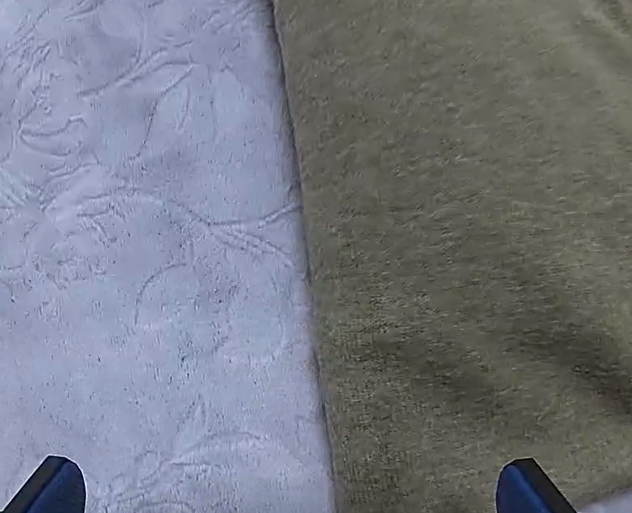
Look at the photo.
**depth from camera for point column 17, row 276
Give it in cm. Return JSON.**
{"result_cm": 15.9}

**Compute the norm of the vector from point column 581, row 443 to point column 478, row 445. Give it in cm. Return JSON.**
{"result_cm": 4.6}

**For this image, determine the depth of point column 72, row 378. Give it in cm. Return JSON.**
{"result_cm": 15.4}

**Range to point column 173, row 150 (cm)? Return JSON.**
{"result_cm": 17.9}

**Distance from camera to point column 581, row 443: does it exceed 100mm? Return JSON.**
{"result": true}

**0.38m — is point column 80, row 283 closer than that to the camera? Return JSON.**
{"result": true}

